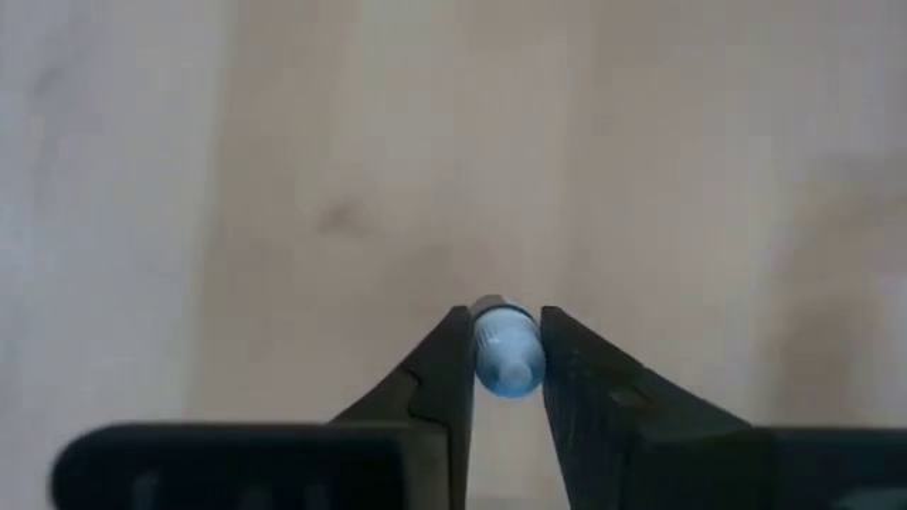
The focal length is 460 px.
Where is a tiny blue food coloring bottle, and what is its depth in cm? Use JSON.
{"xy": [506, 352], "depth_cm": 9.1}
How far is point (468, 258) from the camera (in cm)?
18.5
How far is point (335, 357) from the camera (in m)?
0.18
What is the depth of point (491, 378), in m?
0.09
